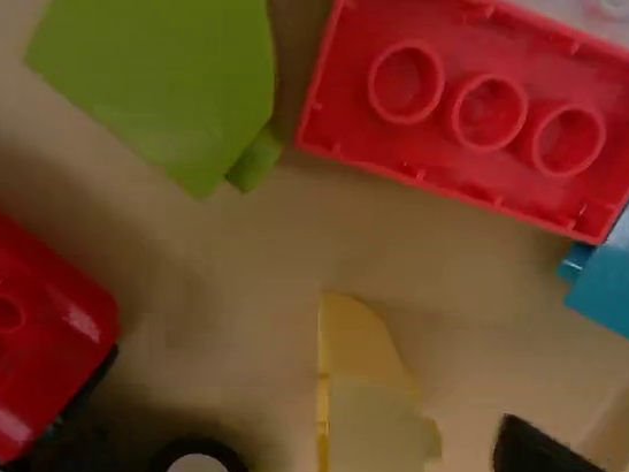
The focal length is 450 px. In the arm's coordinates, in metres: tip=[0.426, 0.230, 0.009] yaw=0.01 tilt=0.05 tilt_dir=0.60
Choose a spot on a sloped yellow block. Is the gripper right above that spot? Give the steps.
Sloped yellow block: pixel (369, 462)
Spot straight below the gripper: (301, 369)
Error right in the picture ≈ 0.013 m
Error up in the picture ≈ -0.001 m
Picture right, in the arm's axes = (cos(yaw), sin(yaw)) = (cos(0.01), sin(0.01)) = (1.000, 0.010)
Picture up, in the arm's axes = (-sin(yaw), cos(yaw)) = (-0.010, 1.000)
Move = error right · picture right + error up · picture up = 0.013 · (1.000, 0.010) + (-0.001) · (-0.010, 1.000) = (0.013, -0.001) m
Goal = tip + move = (0.426, 0.230) + (0.013, -0.001) = (0.439, 0.229) m
Distance to move = √(0.013² + (-0.001)²) = 0.013 m
Lined up (within 0.02 m)? 0.013 < 0.02, so yes
